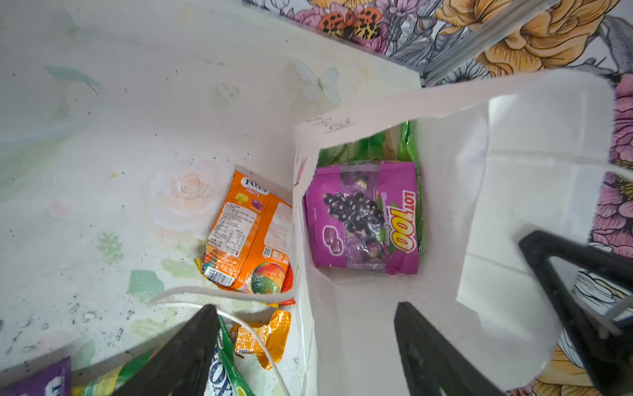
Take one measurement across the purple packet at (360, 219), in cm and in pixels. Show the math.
True size ≈ 12.6 cm
Edges: (359, 164), (362, 268)
Size in the image = √((362 - 359)² + (268 - 164)²) = 104 px
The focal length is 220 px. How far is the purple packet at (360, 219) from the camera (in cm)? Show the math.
Distance = focal length × true size / size in the image = 220 × 12.6 / 104 = 26.7 cm
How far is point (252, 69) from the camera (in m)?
0.395
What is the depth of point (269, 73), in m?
0.408
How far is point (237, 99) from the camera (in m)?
0.371
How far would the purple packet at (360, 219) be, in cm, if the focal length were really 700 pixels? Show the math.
Distance = focal length × true size / size in the image = 700 × 12.6 / 104 = 84.8 cm
